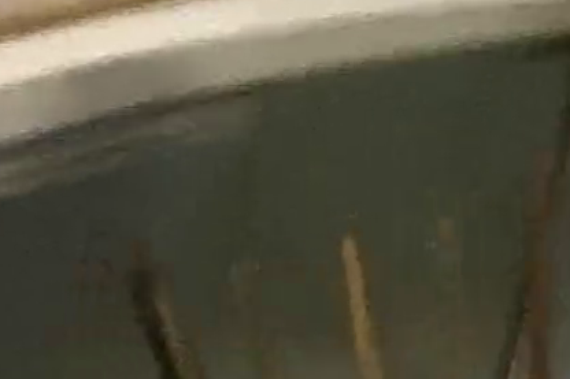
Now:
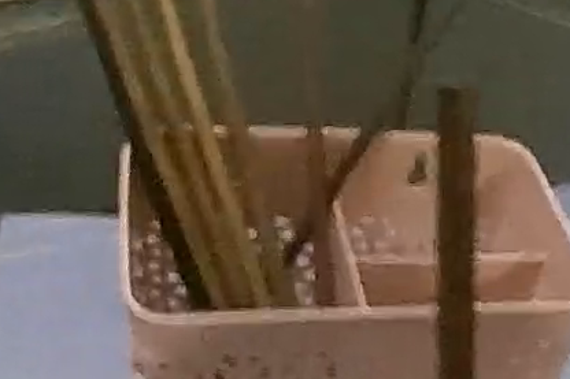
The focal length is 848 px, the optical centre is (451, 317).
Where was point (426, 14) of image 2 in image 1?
out of view
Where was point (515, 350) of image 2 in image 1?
out of view
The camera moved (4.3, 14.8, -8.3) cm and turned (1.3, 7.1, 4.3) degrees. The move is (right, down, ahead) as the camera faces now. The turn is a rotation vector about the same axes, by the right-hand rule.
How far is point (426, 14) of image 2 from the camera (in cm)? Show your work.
Same point in image 1: out of view, so can't triangulate
Estimated depth: about 96.5 cm
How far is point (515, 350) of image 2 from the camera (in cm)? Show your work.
Same point in image 1: out of view, so can't triangulate
Estimated depth: about 29.8 cm
